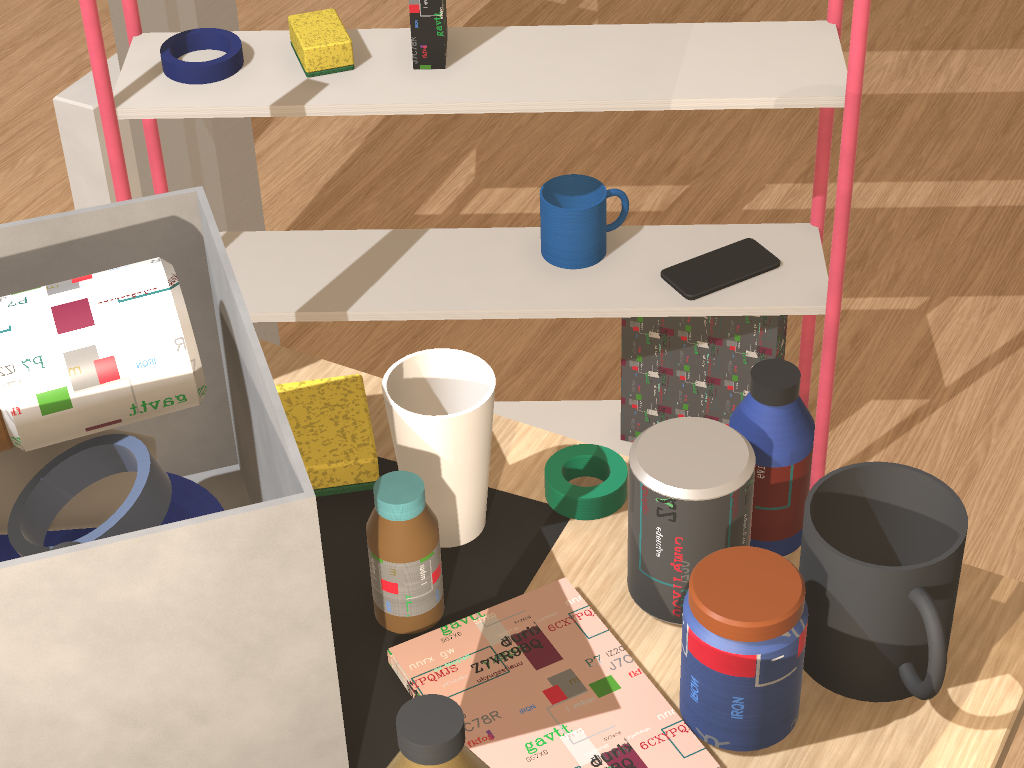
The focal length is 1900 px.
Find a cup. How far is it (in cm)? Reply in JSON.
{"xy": [445, 438], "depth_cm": 114.5}
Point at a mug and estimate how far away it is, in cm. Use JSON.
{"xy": [877, 604], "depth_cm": 105.2}
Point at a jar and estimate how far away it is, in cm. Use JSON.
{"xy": [743, 648], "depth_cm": 101.8}
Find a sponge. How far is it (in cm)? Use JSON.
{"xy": [332, 432], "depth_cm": 126.5}
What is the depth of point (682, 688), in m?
1.07
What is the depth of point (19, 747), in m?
0.96
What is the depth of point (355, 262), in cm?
251.7
